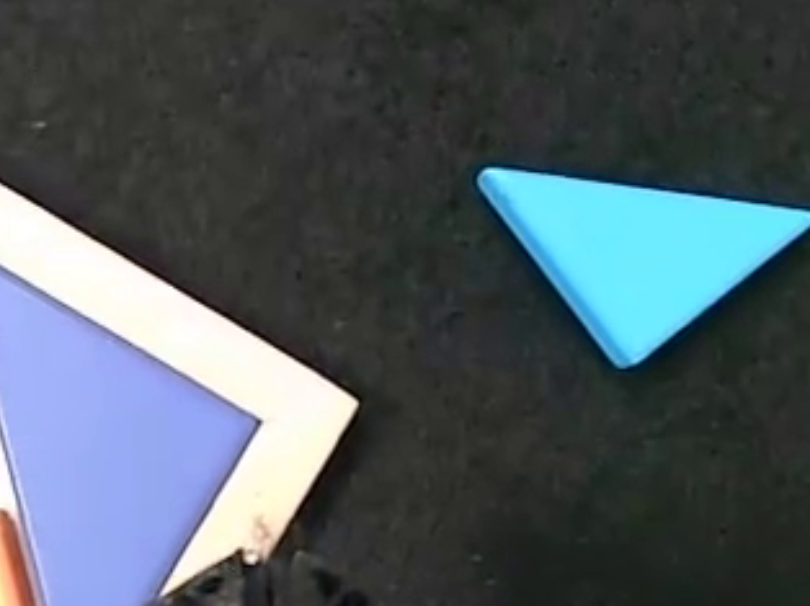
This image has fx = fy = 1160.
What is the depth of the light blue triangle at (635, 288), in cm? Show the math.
Physical span ≈ 2.5 cm
Edge pixels: (625, 366), (649, 189)
Apparent span = sqrt((649 - 625)^2 + (366 - 189)^2) = 179 px
Distance = focal length * physical span / apparent span = 1160 * 2.5 / 179 = 16.2 cm
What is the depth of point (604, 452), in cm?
16.6
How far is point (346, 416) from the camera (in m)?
0.16
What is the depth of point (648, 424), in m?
0.17
